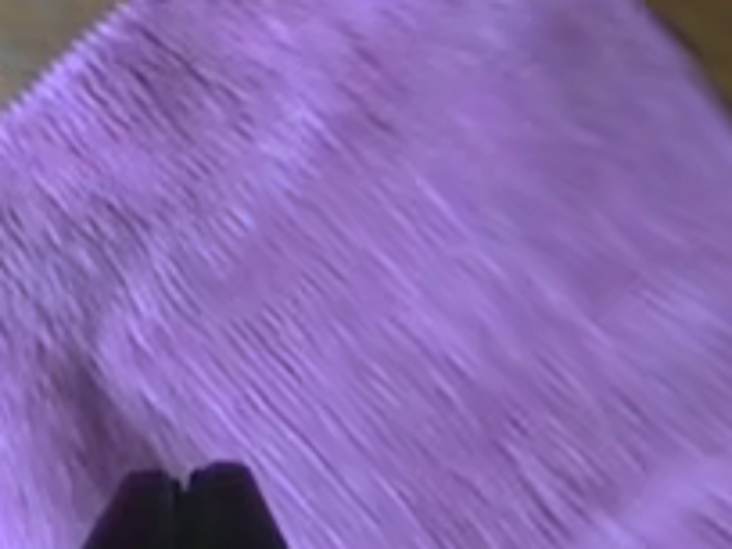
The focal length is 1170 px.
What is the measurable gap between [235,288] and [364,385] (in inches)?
1.31

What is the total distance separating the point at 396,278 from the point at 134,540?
163 millimetres

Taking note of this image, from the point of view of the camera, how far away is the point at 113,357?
23.4cm

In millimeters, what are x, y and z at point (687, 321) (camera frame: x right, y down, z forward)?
(64, 8, 252)

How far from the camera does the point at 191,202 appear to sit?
9.04 inches

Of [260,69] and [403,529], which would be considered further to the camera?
[403,529]

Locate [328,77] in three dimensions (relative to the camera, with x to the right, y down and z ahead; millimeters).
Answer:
(-8, -39, 227)

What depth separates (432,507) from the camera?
0.253 m

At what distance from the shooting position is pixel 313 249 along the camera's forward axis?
236 millimetres

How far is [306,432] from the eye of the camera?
0.245 metres

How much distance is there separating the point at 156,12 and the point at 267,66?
24 millimetres

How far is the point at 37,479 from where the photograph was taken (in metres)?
0.235

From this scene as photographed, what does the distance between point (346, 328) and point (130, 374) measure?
44 mm

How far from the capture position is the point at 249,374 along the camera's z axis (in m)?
0.240

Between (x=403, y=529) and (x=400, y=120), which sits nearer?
(x=400, y=120)

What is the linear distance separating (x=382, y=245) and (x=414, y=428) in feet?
0.128

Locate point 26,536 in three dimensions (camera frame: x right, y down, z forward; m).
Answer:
(-0.069, 0.053, 0.237)

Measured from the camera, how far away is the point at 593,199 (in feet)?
0.796

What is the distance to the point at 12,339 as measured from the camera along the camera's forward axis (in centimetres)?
22.9

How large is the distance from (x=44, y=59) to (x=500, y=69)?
0.090 m
